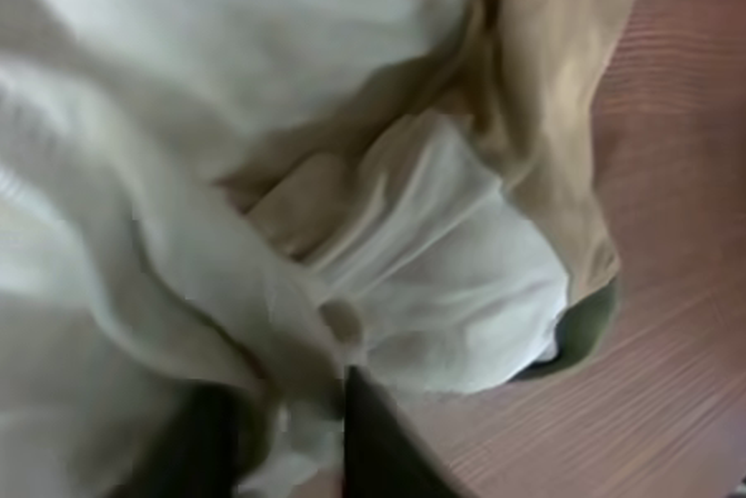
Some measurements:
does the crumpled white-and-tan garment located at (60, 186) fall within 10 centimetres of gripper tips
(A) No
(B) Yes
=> (B)
